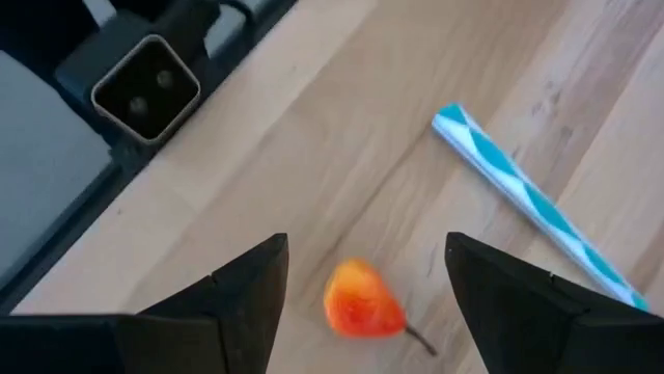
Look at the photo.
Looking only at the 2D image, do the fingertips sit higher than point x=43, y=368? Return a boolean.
true
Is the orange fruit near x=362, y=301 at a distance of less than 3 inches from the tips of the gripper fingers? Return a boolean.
true
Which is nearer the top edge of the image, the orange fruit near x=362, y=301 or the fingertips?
the fingertips
